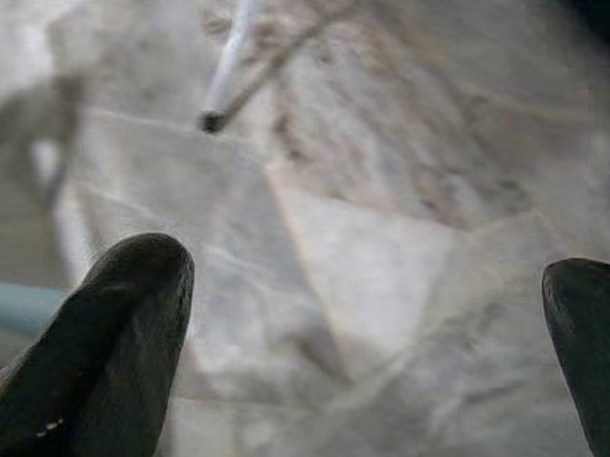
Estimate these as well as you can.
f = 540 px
Depth-wise, which is further back, pixel (513, 284) or pixel (89, 101)?
pixel (89, 101)
What's farther from the viewpoint: pixel (393, 137) or pixel (529, 255)?
pixel (393, 137)
Say which is nearer to the lens: pixel (422, 276) or pixel (107, 137).
pixel (422, 276)
How far into the scene is pixel (368, 323), counting from the camera? Measure in cm. Number only.
70
If you measured straight from pixel (368, 323) to pixel (393, 137) with a ruler, what would you get? Measure in cm. Number only.
28
Find the distance between pixel (513, 284) and pixel (422, 276). Measure in cm. Number only.
11
